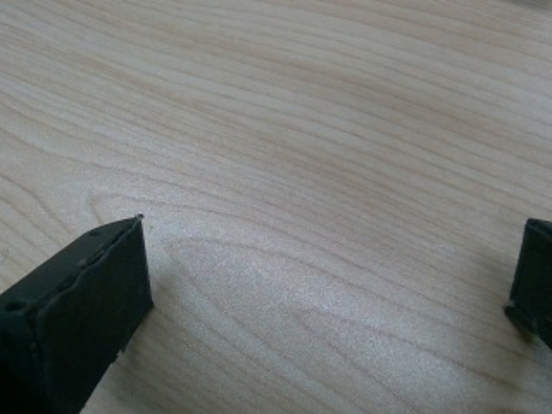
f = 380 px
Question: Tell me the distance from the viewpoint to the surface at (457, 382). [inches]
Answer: About 3.3 inches from the camera.

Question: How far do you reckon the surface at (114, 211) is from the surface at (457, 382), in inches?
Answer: 3.9 inches or so.

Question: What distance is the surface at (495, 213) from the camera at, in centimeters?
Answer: Roughly 10.2 centimeters.

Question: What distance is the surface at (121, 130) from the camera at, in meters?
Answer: Around 0.121 meters.

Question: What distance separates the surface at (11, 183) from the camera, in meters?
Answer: Somewhere near 0.114 meters.

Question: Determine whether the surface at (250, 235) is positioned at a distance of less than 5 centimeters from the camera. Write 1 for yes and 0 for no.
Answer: 0

